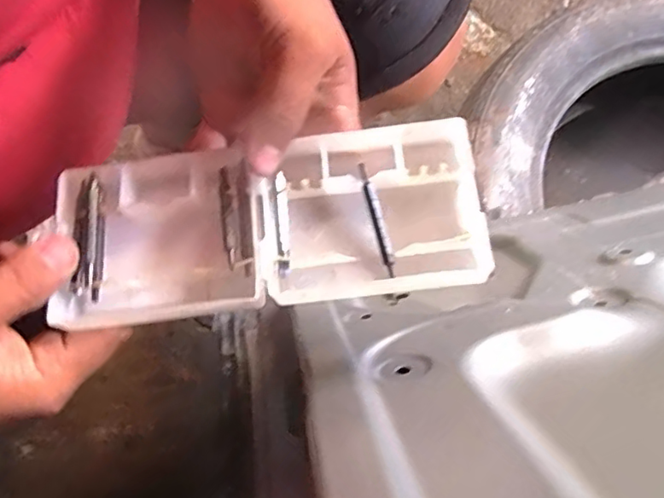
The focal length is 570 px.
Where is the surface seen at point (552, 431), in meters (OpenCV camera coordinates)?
(0.095, 0.079, 0.248)

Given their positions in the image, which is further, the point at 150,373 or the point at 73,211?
the point at 150,373

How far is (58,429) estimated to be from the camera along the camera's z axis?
28.71 inches

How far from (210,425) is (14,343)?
461 millimetres

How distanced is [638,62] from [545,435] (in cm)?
61.2

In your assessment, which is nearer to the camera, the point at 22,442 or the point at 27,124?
the point at 27,124

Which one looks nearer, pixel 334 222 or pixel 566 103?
pixel 334 222

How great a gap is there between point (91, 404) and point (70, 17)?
53.9 centimetres

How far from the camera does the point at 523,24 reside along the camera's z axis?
0.865 meters

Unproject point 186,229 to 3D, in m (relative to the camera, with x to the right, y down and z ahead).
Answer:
(-0.078, -0.010, 0.309)

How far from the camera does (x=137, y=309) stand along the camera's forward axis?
0.991ft

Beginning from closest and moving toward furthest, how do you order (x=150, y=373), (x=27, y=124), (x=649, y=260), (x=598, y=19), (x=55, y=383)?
(x=55, y=383) < (x=27, y=124) < (x=649, y=260) < (x=598, y=19) < (x=150, y=373)

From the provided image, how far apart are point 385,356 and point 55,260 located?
0.181 metres

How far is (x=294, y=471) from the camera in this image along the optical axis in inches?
13.47

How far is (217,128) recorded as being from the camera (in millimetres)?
327

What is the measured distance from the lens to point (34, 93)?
337mm

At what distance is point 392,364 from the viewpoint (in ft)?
1.048

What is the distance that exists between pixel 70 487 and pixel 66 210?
1.755 ft

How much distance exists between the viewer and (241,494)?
1.091 ft

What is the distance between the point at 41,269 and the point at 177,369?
19.29 inches

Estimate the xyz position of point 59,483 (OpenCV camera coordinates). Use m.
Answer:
(-0.335, 0.288, 0.706)

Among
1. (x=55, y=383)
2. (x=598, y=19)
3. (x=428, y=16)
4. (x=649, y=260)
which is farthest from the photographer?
(x=598, y=19)

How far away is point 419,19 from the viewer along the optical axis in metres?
0.373
